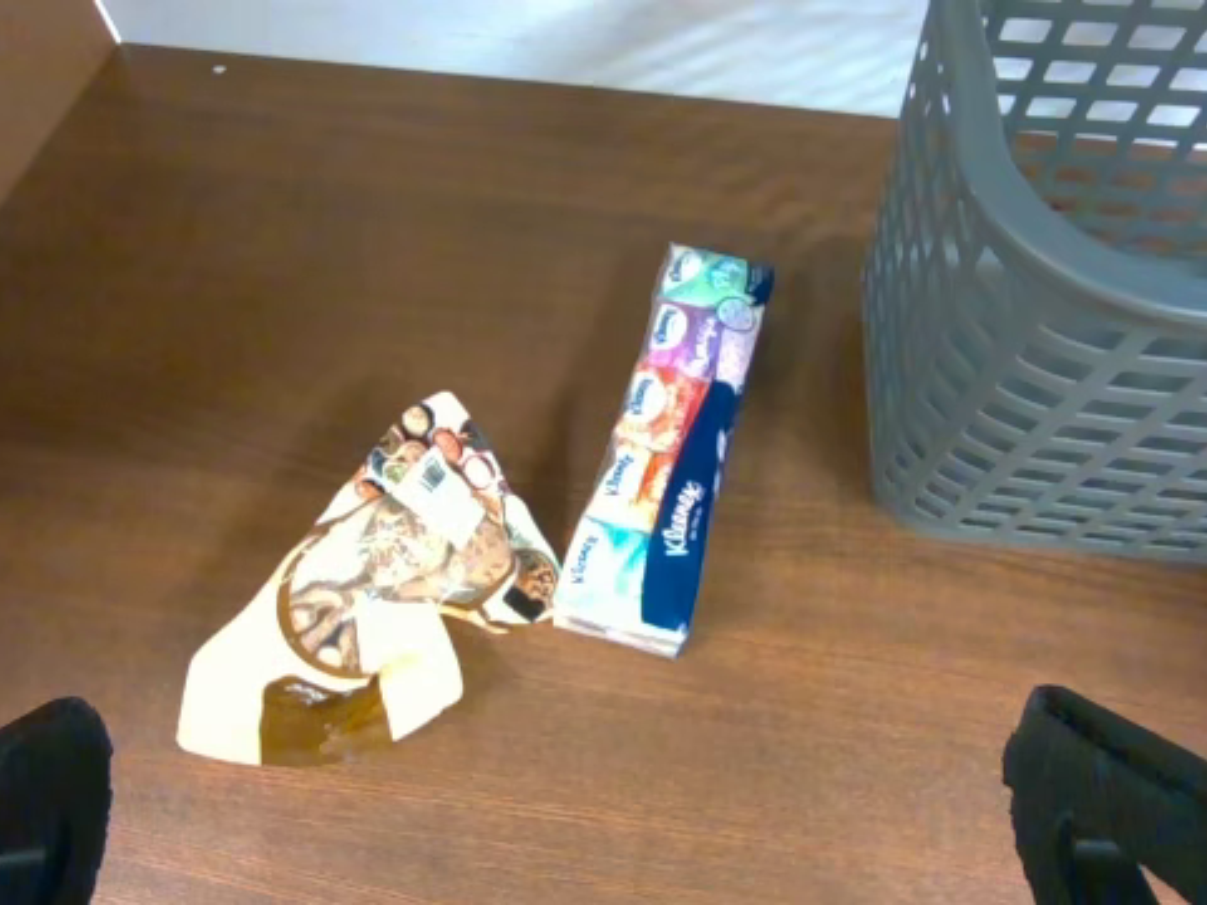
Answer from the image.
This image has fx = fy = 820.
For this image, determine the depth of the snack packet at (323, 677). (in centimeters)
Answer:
Approx. 42.5 cm.
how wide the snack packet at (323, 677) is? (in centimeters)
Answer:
Approx. 11.6 cm.
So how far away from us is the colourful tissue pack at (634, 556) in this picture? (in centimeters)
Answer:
Approx. 44.0 cm.
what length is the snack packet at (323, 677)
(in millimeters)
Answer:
Approx. 192 mm.
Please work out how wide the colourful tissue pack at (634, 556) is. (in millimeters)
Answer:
Approx. 65 mm.
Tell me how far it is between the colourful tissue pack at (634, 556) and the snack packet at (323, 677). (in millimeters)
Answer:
Approx. 175 mm.
